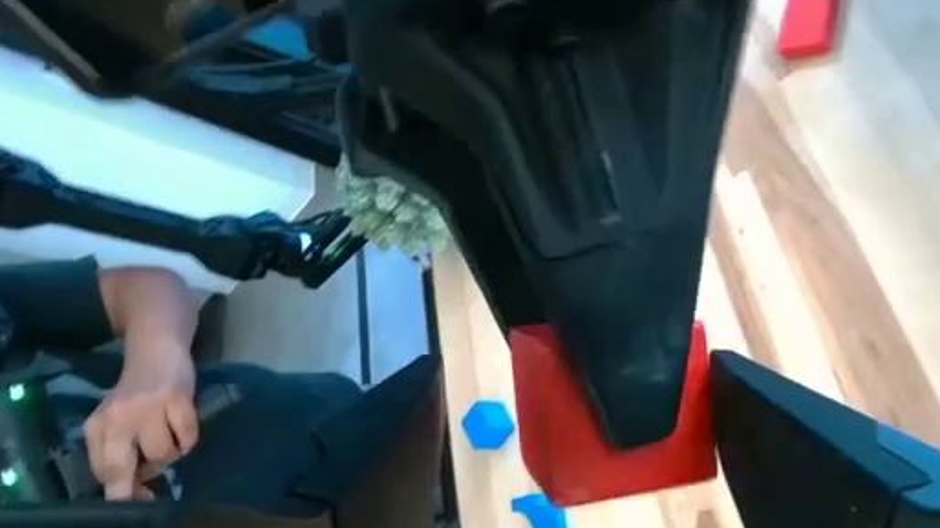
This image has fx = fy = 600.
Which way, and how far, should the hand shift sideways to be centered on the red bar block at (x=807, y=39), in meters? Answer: Right by 0.178 m.
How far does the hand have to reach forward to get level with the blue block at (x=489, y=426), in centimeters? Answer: 33.9 cm.
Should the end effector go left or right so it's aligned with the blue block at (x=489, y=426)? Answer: Left.
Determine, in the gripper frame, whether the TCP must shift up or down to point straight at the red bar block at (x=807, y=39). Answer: Up.
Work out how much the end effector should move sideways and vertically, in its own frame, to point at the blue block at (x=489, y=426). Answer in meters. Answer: Left by 0.040 m and down by 0.246 m.
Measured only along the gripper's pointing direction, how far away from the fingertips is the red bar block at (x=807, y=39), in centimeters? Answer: 32.8 cm.
